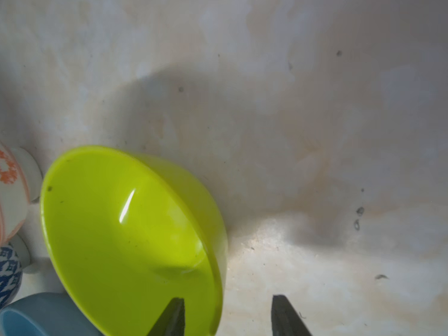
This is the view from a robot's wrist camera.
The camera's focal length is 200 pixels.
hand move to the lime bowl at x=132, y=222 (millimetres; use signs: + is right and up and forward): (-66, 0, 51)
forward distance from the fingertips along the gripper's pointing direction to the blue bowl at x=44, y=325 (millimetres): 44
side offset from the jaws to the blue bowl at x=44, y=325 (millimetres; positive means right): -163
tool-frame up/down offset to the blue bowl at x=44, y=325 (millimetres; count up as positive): -101
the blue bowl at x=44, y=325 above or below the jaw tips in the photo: below
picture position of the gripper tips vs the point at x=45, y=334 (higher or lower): higher
